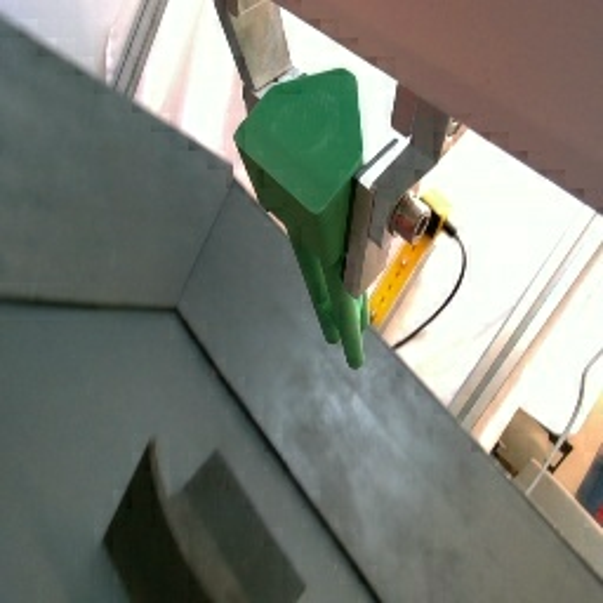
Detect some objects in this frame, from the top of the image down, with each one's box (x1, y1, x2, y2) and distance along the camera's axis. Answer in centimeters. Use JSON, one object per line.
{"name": "yellow metal bracket", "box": [370, 188, 450, 330], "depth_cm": 58.5}
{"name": "dark gray curved bracket", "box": [104, 443, 304, 603], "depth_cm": 30.8}

